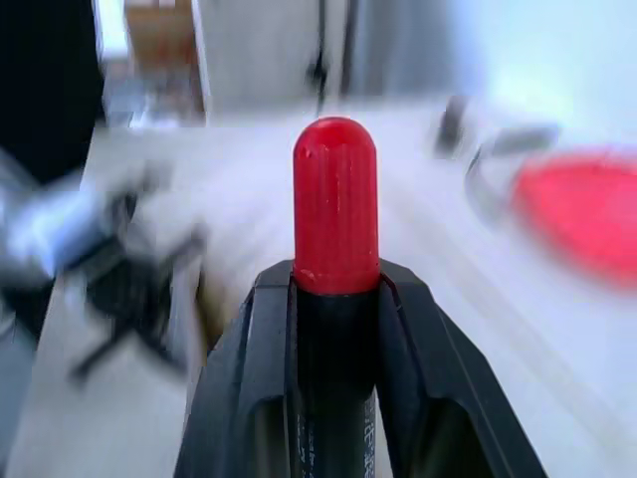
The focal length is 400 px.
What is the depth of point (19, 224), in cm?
26.7
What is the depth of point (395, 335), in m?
0.070
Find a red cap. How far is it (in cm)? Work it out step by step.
Position in the image: (334, 199)
Edge pixels: (334, 117), (336, 294)
Apparent size = √((336 - 334)² + (294 - 117)²) = 177 px
Physical size ≈ 3.5 cm
Depth = focal length × physical size / apparent size = 400 × 3.5 / 177 = 7.9 cm
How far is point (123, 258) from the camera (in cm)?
27.5
